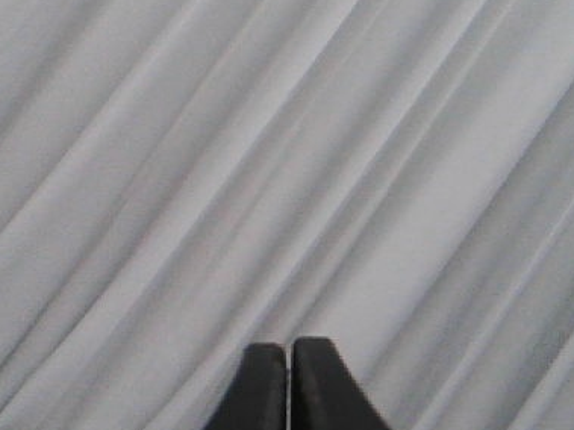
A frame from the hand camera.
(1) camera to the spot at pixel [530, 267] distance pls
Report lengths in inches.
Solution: 36.9 in.
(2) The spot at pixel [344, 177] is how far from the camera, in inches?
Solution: Depth: 33.8 in.
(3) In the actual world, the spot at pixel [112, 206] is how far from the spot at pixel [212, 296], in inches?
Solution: I get 5.9 in.
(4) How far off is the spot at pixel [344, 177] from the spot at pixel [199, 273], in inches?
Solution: Just about 7.8 in.
